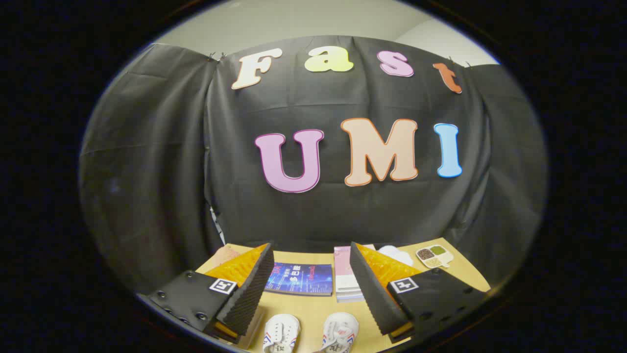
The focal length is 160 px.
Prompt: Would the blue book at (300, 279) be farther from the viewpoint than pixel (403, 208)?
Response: no

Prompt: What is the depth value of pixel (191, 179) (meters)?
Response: 0.614m

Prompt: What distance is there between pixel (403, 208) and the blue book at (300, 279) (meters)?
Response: 0.554m

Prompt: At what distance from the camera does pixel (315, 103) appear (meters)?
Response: 0.629m

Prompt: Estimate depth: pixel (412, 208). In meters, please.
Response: 0.651m

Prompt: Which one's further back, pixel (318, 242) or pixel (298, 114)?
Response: pixel (318, 242)

